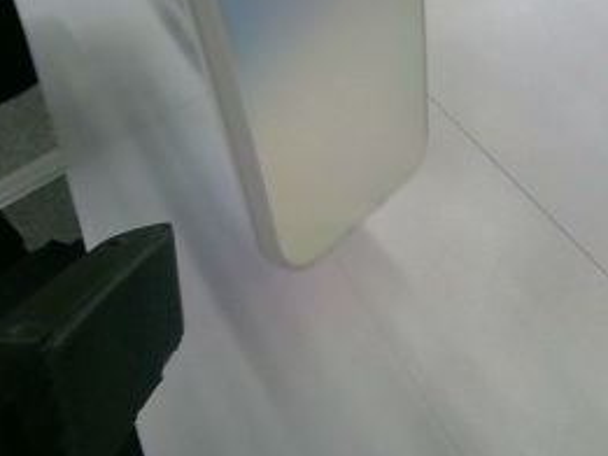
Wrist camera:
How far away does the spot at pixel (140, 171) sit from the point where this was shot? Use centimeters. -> 30.1
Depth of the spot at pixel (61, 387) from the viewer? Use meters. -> 0.065
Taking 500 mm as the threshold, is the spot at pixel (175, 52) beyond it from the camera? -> No
